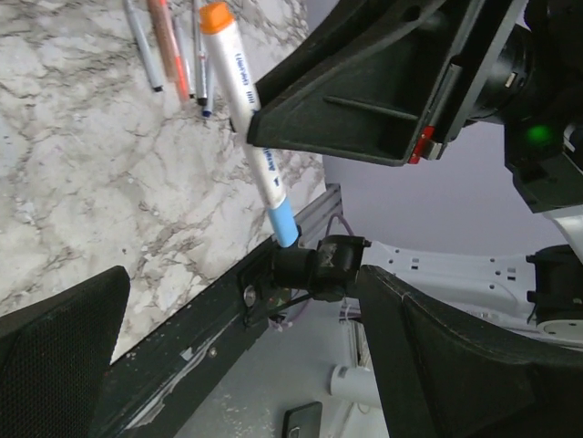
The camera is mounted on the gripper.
Q: Quick one: depth of the blue cap @ (284,222) (millimeters)? Tell me briefly.
A: 203 mm, roughly.
Q: Quick one: depth of pixel (468,250) (millimeters)? Tell me briefly.
A: 786 mm, roughly.
Q: Quick one: depth of pixel (541,31) (millimeters)? Tell me briefly.
A: 228 mm, roughly.
Q: Quick one: depth of pixel (316,251) (millimeters)? Tell me briefly.
A: 567 mm, roughly.
Q: Quick one: depth of pixel (182,176) (millimeters)? Tell me briefly.
A: 427 mm, roughly.
Q: Quick one: depth of pixel (226,73) (millimeters)? Tell me briefly.
A: 140 mm, roughly.
Q: Pixel (273,296) or pixel (75,27), farther from camera? Tell me briefly.
A: Pixel (273,296).
